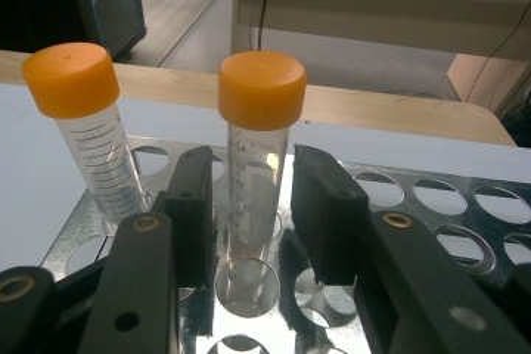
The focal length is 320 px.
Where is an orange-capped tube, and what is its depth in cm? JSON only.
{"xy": [261, 75], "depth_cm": 7.2}
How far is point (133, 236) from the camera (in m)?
0.068
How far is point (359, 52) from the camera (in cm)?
198.5
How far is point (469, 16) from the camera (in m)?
1.120
